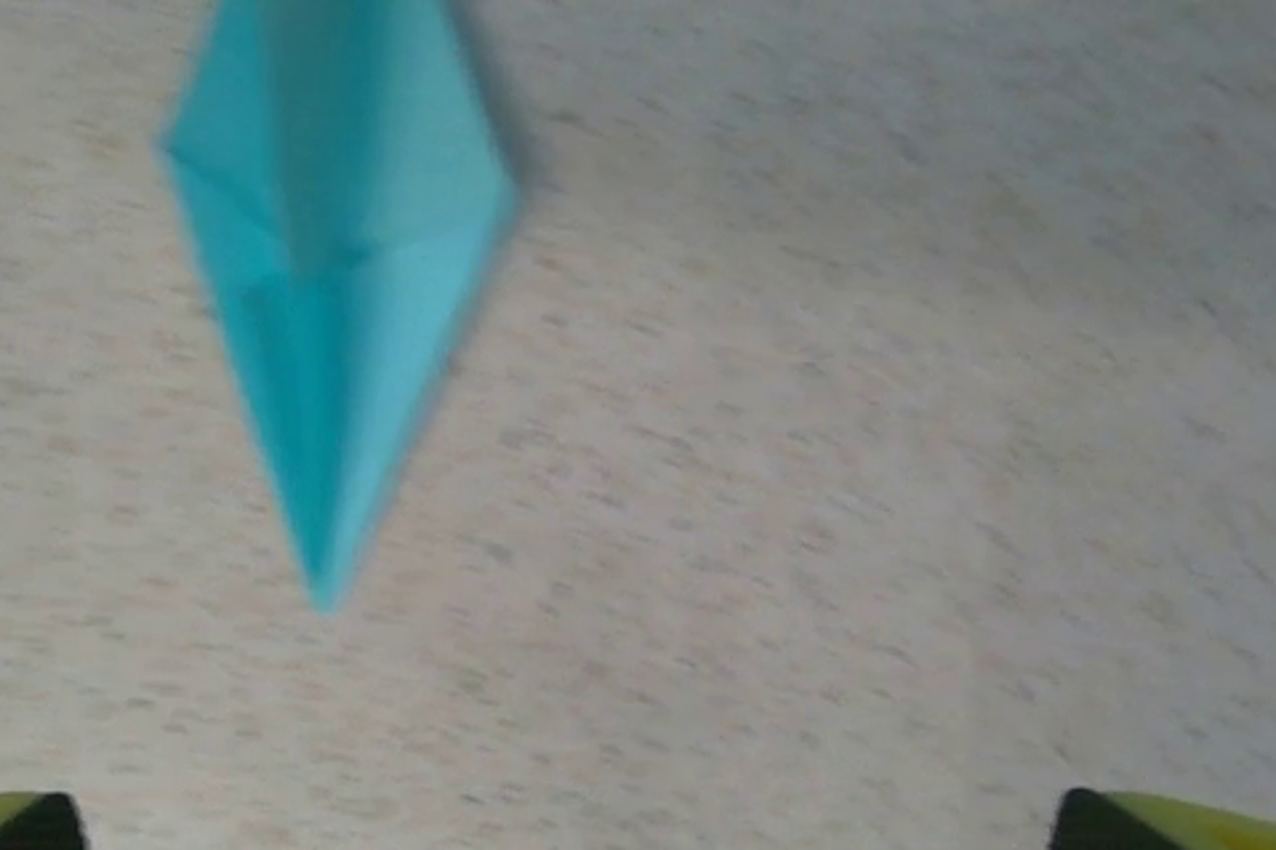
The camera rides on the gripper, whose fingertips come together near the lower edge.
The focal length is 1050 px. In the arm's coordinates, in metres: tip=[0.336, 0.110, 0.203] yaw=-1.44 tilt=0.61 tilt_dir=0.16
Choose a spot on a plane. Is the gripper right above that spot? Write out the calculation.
Plane: at (334, 209)
Where the gripper would land: (580, 689)
Error right in the picture ≈ -0.067 m
Error up in the picture ≈ 0.134 m
Picture right, in the arm's axes = (cos(yaw), sin(yaw)) = (cos(-1.44), sin(-1.44)) = (0.130, -0.991)
Picture up, in the arm's axes = (-sin(yaw), cos(yaw)) = (0.991, 0.130)
Move = error right × picture right + error up × picture up = -0.067 × (0.130, -0.991) + 0.134 × (0.991, 0.130) = (0.124, 0.084) m
Target = tip + move = (0.336, 0.110) + (0.124, 0.084) = (0.460, 0.194) m
Distance to move = √(0.124² + 0.084²) = 0.150 m
Lined up (within 0.02 m)? 0.150 ≥ 0.02, so no
